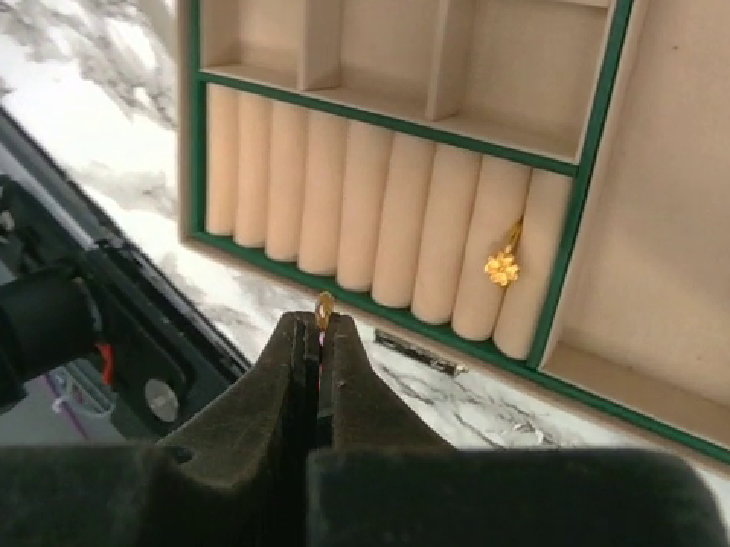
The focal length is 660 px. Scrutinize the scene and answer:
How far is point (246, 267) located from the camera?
10.18 inches

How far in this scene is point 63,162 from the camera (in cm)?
41.2

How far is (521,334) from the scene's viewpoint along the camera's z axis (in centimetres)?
20.6

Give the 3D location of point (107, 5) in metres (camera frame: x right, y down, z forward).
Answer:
(-0.138, -0.144, 0.343)

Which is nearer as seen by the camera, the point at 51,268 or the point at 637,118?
the point at 637,118

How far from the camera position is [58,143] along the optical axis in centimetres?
40.9

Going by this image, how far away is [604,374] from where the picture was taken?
0.205 metres

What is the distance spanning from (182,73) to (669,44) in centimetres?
16.5

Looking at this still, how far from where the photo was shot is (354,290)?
0.785 ft

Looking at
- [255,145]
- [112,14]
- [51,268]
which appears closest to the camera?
[255,145]

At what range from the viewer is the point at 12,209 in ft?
1.476

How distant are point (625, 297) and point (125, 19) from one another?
285 mm

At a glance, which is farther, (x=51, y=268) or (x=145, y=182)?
(x=51, y=268)

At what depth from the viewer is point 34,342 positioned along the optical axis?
1.280 ft

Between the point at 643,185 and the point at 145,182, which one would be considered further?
the point at 145,182

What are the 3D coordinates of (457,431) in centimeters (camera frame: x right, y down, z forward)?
(4.2, 7.2, 30.9)

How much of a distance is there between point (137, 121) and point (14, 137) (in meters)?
0.137

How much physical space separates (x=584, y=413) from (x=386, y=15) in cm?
13.8

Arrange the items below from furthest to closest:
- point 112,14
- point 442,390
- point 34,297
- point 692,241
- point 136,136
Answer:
point 34,297
point 136,136
point 112,14
point 442,390
point 692,241

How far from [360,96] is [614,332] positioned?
0.111m

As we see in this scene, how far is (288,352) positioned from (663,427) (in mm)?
127

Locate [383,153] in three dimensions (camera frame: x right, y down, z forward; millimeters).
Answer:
(6, -39, 214)

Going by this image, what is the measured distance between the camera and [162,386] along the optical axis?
0.417 m
